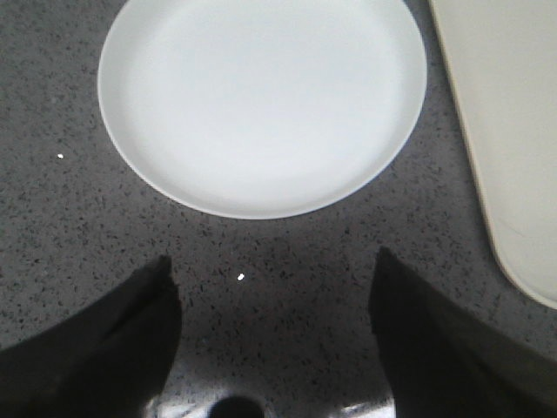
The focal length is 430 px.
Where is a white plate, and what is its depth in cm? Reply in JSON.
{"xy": [262, 97], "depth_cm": 25.7}
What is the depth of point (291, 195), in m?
0.229
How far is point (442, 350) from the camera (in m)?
0.079
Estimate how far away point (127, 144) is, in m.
0.234
